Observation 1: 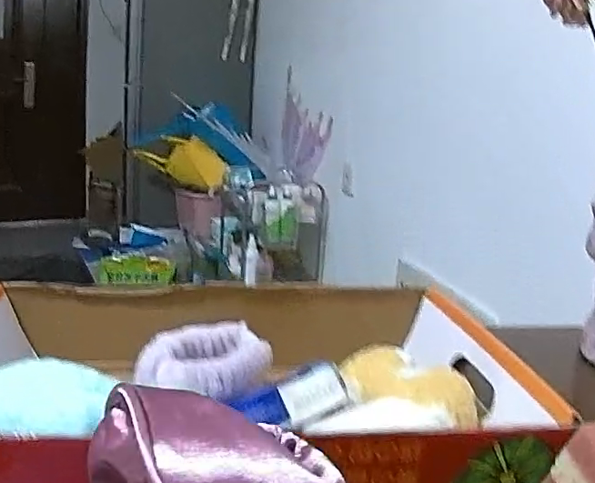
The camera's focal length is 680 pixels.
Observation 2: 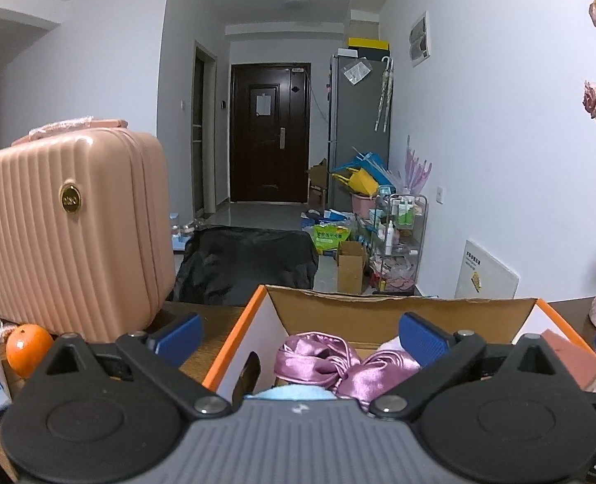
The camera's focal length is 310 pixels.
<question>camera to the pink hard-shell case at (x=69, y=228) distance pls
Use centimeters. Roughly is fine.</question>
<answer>23</answer>
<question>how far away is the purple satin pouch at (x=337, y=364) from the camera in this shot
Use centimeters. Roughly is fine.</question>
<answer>22</answer>
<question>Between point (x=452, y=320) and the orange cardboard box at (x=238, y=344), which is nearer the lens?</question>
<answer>orange cardboard box at (x=238, y=344)</answer>
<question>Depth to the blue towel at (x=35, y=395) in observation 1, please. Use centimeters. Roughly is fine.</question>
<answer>30</answer>
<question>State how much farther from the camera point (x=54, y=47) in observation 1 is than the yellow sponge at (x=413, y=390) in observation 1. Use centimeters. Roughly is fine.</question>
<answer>397</answer>
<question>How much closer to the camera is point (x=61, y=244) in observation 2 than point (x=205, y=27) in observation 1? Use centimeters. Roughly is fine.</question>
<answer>268</answer>
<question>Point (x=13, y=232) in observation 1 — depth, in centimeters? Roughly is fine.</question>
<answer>436</answer>
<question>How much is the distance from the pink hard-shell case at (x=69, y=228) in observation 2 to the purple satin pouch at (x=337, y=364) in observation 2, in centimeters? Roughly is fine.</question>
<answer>27</answer>
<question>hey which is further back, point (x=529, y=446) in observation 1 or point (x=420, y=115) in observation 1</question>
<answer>point (x=420, y=115) in observation 1</answer>
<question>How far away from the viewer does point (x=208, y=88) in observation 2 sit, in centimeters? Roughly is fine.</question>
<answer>347</answer>
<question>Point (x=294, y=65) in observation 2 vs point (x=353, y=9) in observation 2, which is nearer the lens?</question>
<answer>point (x=353, y=9) in observation 2</answer>
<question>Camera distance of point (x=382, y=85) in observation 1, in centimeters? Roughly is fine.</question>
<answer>173</answer>
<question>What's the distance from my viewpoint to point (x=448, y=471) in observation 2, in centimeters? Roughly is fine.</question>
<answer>4</answer>
